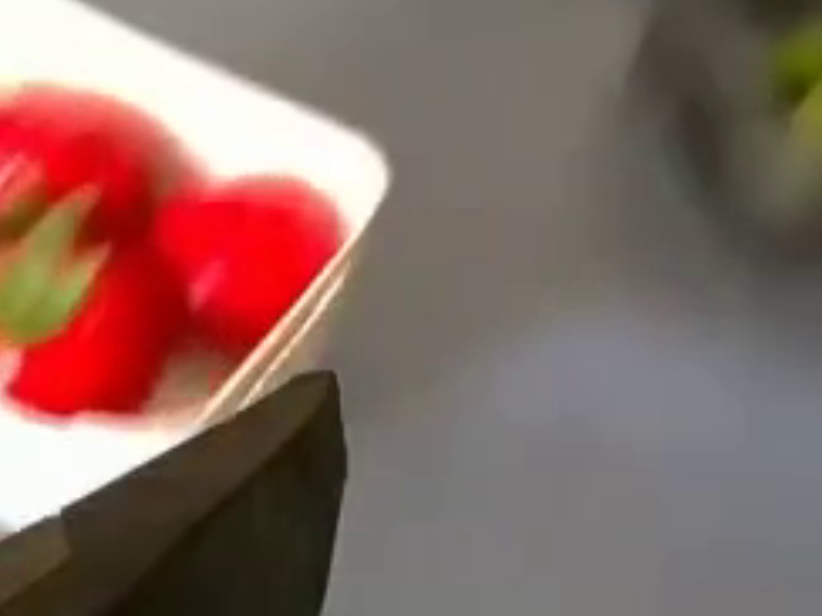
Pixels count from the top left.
Operator: Is the width of the red tomato at (247, 237) above 7 centimeters?
Robot: No
